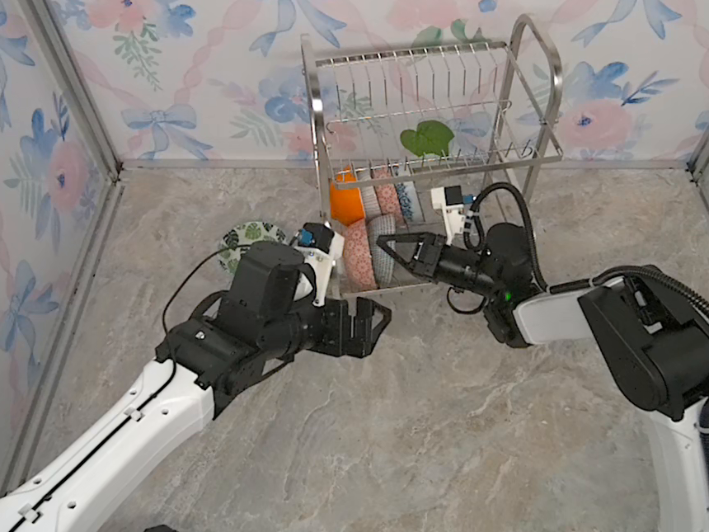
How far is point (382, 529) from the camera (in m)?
0.810
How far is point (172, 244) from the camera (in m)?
1.108
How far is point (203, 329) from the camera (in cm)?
57.8
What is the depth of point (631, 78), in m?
1.116
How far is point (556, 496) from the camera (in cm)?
83.9
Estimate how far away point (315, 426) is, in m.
0.898
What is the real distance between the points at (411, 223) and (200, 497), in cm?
52.9
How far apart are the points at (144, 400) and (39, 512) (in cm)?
10.7
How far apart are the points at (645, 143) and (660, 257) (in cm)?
26.6
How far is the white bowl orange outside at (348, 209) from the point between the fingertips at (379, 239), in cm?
10.2
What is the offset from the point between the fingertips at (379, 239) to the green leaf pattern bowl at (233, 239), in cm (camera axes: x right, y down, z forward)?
-24.9, 0.2, 12.6
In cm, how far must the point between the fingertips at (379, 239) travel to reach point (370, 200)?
9.5
